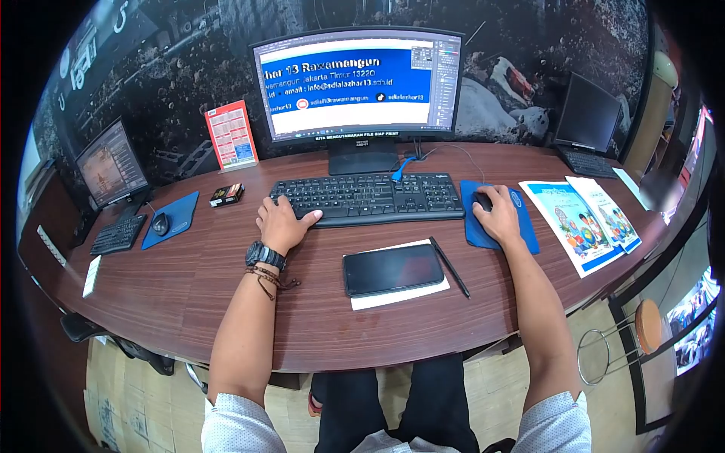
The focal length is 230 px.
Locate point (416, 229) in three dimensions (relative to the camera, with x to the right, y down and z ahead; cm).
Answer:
(8.5, 0.4, 44.6)

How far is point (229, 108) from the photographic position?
53.4 cm

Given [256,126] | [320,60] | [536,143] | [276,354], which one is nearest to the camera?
[276,354]

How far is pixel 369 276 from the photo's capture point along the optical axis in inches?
14.62

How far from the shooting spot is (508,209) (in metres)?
0.40

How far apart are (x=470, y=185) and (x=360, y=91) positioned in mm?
353

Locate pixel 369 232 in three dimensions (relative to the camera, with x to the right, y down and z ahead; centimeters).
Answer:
(-0.7, 0.9, 44.6)

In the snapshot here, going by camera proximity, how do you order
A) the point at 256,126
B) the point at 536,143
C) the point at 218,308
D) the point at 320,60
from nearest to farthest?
the point at 218,308
the point at 320,60
the point at 256,126
the point at 536,143

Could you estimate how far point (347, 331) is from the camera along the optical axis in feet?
1.06

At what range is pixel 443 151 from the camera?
641 millimetres

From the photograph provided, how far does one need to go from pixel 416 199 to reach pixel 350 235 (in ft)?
0.52

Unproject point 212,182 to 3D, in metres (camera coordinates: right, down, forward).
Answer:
(-0.517, -0.145, 0.609)

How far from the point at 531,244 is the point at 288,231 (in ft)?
1.57

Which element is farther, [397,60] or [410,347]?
[397,60]

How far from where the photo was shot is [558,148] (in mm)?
678

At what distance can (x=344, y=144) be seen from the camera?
68.9 centimetres

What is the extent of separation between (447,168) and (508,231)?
0.875 feet

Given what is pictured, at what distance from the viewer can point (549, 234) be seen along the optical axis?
0.43m

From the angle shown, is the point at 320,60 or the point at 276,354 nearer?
the point at 276,354

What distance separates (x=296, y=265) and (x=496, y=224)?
37.9 centimetres

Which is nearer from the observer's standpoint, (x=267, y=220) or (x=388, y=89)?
(x=267, y=220)

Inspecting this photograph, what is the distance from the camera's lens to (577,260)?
0.37 metres

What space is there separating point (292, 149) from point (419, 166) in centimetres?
40.7
